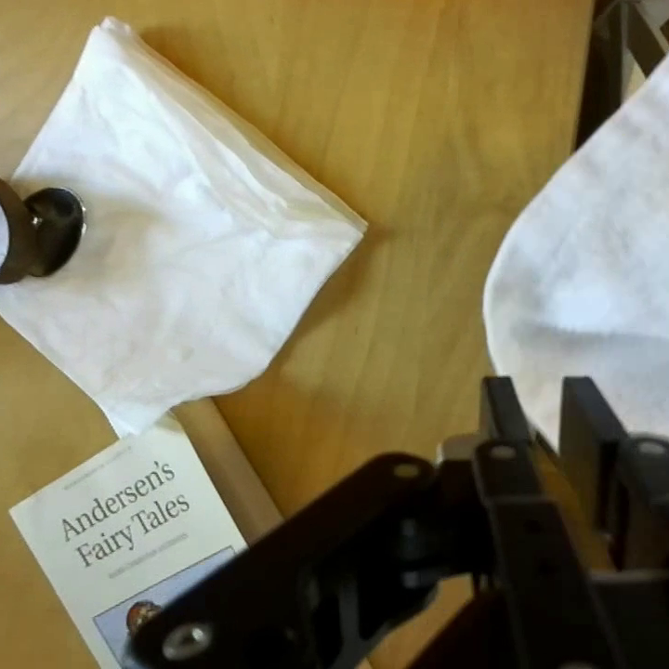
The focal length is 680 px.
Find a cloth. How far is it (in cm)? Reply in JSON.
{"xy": [221, 238], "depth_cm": 33.0}
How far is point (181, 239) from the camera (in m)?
0.34
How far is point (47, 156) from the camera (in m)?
0.36
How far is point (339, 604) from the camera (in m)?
0.10
